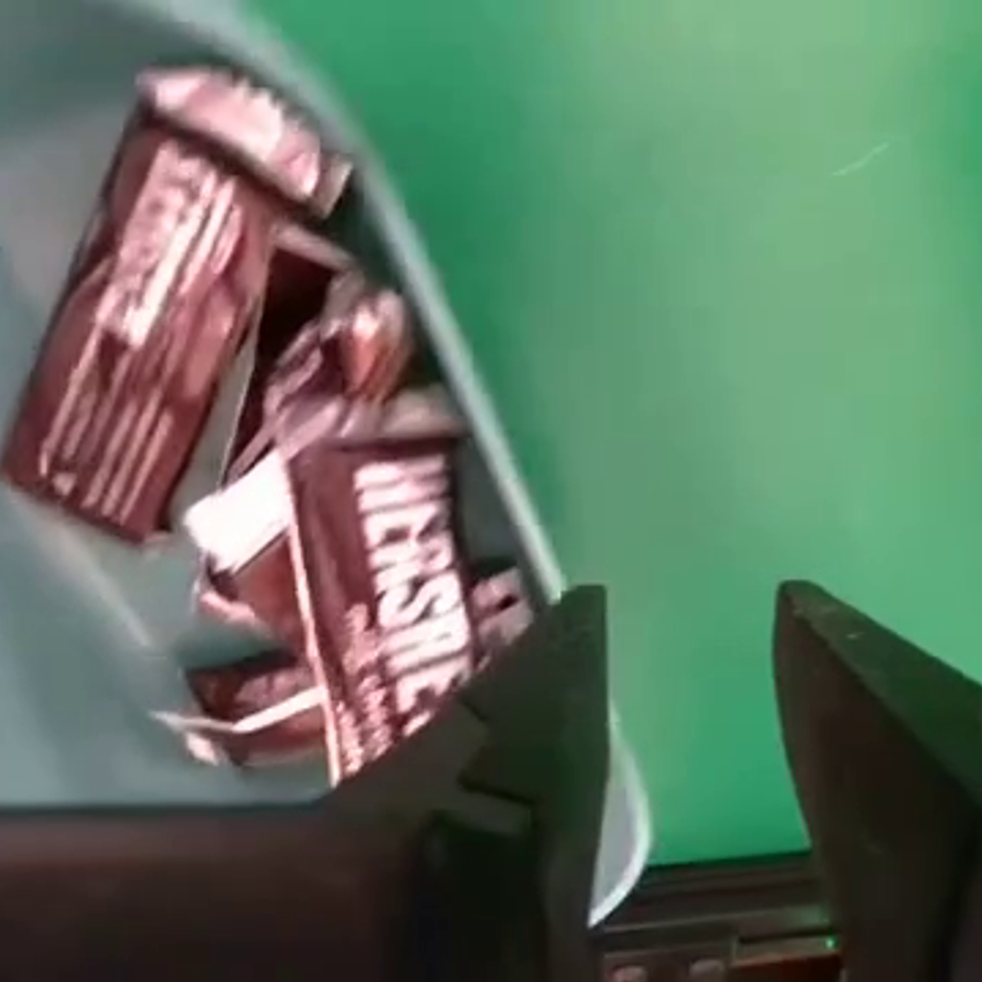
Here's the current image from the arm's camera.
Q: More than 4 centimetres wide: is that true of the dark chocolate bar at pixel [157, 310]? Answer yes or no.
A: No.
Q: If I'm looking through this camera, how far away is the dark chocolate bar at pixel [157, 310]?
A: 5.5 inches or so.
